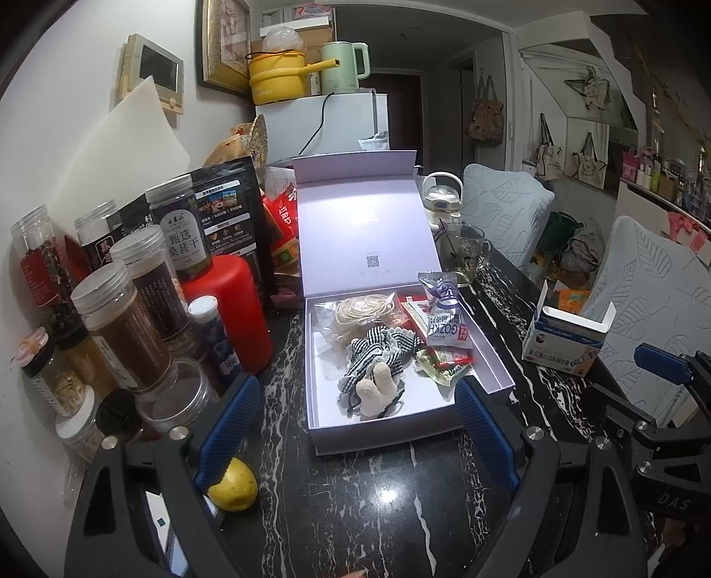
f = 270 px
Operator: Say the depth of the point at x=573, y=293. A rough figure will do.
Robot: 47 inches.
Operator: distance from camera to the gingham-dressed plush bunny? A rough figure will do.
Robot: 11 inches.
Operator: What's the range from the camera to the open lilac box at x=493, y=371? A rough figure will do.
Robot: 11 inches.
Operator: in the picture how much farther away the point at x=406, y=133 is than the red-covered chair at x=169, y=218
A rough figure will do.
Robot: No red-covered chair in this image.
